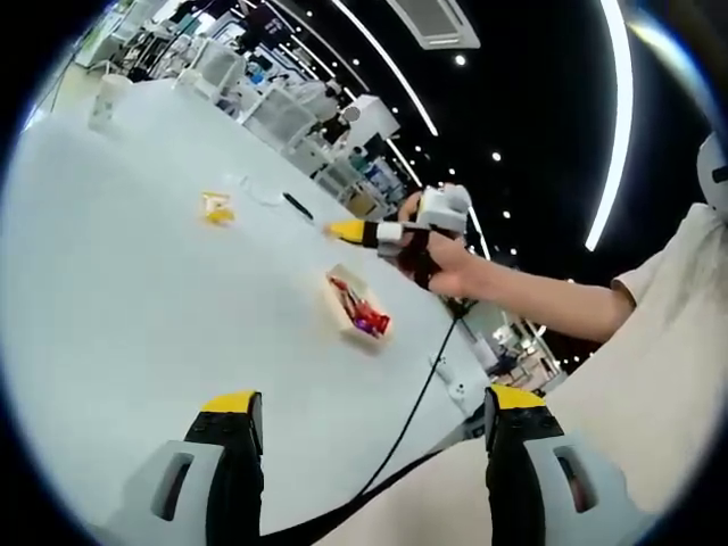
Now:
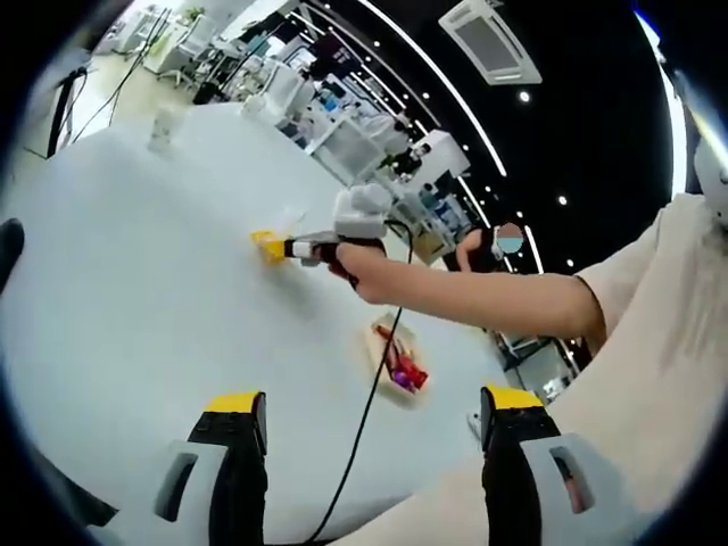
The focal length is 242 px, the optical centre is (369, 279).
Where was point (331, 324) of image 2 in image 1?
[287, 279]
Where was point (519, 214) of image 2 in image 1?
[451, 171]
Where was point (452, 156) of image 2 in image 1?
[381, 119]
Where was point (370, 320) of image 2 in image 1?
[324, 272]
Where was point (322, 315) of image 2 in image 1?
[277, 271]
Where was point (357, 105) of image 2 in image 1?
[285, 76]
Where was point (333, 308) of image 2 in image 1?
[286, 264]
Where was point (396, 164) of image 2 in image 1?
[324, 130]
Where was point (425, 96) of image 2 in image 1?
[355, 62]
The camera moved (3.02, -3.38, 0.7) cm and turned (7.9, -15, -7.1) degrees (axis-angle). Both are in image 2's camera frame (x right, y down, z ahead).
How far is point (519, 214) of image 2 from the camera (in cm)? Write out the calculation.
Match in image 1: (451, 171)
Lens distortion: too large to triangulate
Depth ≈ 434.7 cm
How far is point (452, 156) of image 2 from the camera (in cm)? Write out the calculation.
Match in image 1: (381, 119)
Lens distortion: too large to triangulate
Depth ≈ 495.8 cm
